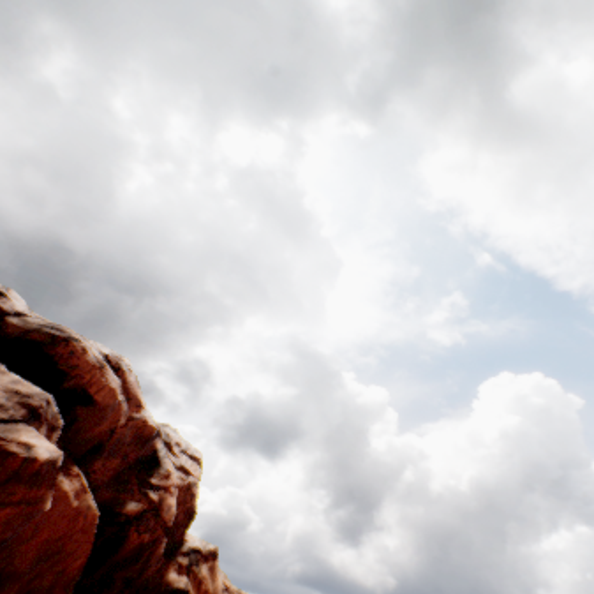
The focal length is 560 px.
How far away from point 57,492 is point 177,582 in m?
6.40

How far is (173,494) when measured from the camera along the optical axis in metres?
16.3

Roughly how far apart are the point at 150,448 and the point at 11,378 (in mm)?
7122

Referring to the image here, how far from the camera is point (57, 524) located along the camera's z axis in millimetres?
10711

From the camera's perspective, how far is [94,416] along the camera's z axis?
507 inches

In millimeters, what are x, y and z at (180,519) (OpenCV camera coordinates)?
(-3496, 6989, 17321)

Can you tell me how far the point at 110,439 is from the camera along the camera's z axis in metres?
13.8

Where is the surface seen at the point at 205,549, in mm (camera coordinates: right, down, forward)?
(-2869, 8259, 17899)

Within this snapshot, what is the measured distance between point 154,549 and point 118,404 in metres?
4.47

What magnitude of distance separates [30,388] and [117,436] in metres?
4.43

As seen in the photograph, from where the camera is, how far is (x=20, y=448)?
8316mm

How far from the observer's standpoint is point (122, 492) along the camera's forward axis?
14.6 metres

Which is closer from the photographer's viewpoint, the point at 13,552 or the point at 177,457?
the point at 13,552

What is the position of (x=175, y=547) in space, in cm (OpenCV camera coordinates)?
(-354, 760, 1669)

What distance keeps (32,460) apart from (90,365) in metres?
4.52

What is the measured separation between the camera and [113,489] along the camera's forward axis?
1451 centimetres

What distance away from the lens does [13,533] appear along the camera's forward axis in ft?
28.5

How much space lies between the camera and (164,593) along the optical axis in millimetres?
14908

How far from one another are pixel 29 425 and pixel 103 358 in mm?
4406
